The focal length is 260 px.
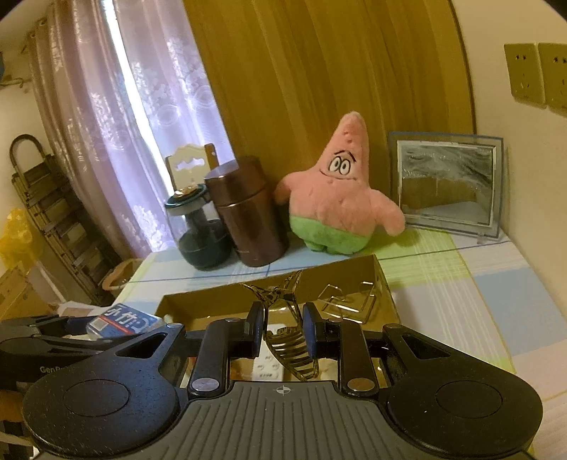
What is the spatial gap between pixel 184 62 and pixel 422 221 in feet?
4.401

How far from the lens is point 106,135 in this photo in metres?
1.333

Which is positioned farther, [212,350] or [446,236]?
[446,236]

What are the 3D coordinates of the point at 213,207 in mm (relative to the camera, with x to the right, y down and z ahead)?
(-136, -74, 511)

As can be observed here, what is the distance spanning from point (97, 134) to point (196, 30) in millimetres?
1468

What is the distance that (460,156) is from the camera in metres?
0.356

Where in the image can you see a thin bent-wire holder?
(349, 299)

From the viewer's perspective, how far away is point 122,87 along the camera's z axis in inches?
44.82

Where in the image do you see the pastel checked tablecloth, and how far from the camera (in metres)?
[496,293], 0.279 metres

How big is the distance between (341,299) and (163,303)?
0.908 feet

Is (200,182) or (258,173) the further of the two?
(200,182)

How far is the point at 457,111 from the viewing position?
381 millimetres

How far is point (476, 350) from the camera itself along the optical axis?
0.762 feet

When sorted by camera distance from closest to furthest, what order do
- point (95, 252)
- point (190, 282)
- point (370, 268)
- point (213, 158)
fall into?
point (370, 268)
point (190, 282)
point (213, 158)
point (95, 252)

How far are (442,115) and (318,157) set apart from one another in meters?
0.264

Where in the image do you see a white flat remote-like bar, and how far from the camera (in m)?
(268, 368), 0.292 m

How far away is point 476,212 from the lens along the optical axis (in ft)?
1.191

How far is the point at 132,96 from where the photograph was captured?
3.873 feet

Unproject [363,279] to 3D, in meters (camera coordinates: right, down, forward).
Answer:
(0.114, 0.048, 0.362)

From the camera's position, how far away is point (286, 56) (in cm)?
38.5
